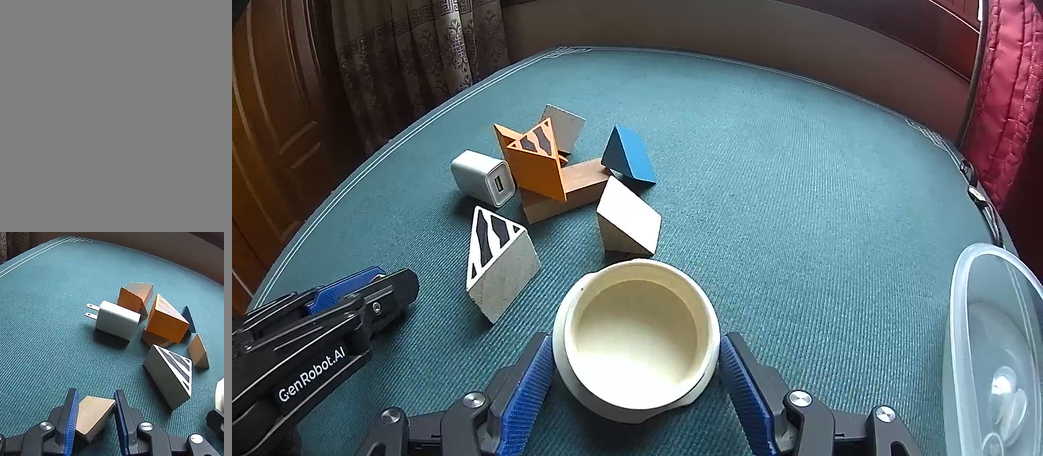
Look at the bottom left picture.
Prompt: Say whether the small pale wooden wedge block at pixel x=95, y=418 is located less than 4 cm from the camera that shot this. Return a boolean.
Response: false

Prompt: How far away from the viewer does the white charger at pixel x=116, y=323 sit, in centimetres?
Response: 17.5 cm

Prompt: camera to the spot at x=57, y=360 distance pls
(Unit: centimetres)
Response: 15.2 cm

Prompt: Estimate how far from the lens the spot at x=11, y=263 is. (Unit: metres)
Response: 0.280 m

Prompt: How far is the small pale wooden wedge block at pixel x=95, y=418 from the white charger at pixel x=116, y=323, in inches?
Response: 4.0 in

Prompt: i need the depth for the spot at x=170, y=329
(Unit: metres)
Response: 0.176 m

